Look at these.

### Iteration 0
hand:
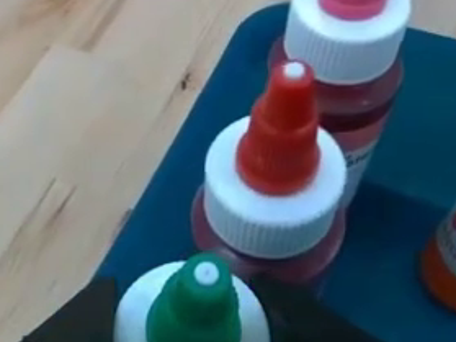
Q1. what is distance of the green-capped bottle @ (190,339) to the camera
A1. about 3.1 inches

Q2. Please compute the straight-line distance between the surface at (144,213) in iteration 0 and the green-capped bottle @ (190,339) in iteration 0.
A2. about 2.4 inches

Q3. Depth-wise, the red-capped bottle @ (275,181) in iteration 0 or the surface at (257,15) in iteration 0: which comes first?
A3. the red-capped bottle @ (275,181) in iteration 0


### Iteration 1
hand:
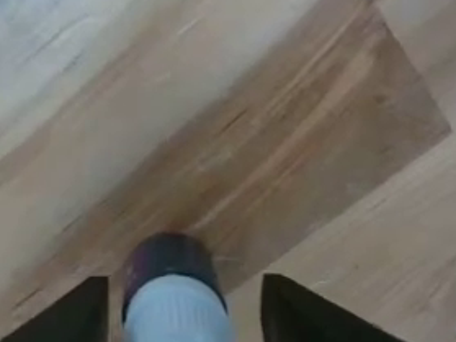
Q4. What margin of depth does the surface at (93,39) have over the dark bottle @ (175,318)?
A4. about 0.8 inches

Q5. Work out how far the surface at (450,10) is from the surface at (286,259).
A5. about 2.4 inches

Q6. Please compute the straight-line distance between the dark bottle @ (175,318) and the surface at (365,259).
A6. about 2.2 inches

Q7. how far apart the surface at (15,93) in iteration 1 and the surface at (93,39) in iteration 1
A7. about 0.8 inches

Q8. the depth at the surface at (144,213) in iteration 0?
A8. about 5.3 inches

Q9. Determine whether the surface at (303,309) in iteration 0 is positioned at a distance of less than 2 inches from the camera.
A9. no

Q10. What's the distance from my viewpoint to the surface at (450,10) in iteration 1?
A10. about 4.5 inches

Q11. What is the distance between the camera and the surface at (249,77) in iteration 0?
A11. about 6.6 inches

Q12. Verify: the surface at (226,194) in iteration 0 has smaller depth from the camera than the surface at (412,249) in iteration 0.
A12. yes

